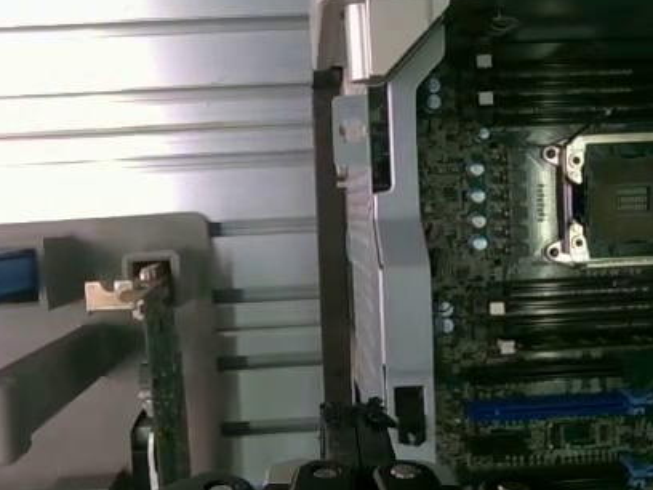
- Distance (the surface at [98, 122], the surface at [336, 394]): 21.0 cm
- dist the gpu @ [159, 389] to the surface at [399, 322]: 14.5 cm
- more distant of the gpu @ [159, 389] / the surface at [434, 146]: the surface at [434, 146]
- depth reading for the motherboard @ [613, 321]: 36.0 cm
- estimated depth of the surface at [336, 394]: 36.2 cm
